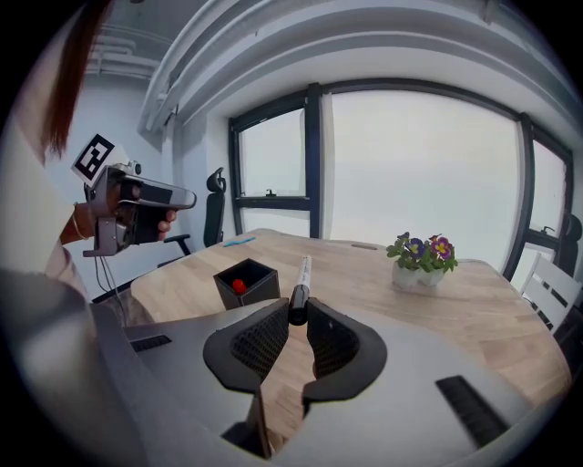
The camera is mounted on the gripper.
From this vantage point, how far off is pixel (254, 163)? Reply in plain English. In camera coordinates, pixel (254, 163) has a depth of 120.4 centimeters.
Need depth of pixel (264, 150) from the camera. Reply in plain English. Pixel (264, 150) appears at a camera distance of 110.8 centimeters.
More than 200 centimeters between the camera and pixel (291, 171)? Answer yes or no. no
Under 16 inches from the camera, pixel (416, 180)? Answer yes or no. no
